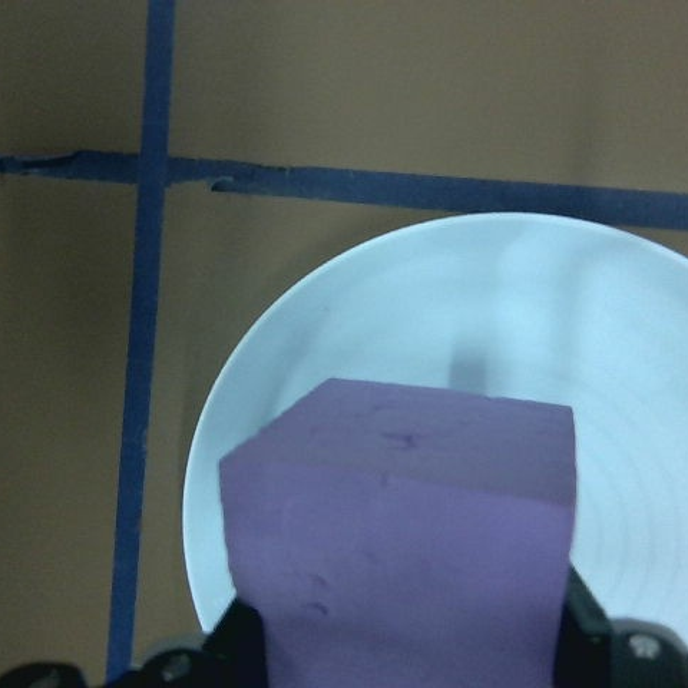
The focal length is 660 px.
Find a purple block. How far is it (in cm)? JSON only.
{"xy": [399, 538], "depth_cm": 12.3}
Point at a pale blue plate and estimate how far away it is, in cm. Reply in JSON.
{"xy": [639, 475], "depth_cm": 18.9}
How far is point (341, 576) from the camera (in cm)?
12.7
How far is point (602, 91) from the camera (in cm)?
18.4
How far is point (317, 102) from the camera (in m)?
0.20
